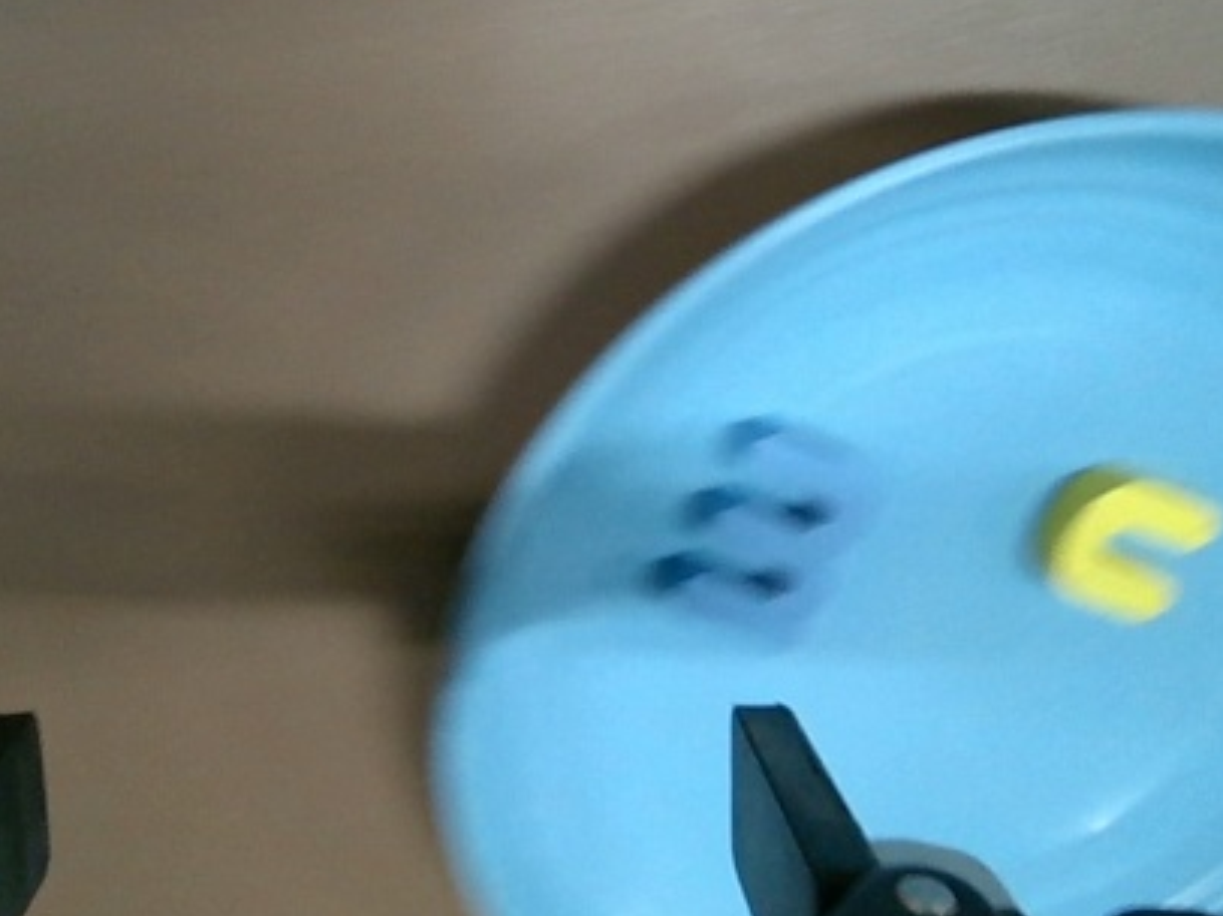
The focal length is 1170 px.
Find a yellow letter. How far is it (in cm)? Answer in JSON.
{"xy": [1082, 552], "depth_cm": 19.5}
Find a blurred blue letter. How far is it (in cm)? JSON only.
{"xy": [748, 522], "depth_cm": 19.2}
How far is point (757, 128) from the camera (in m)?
0.182
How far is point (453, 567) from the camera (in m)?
0.202
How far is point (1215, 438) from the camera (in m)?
0.198
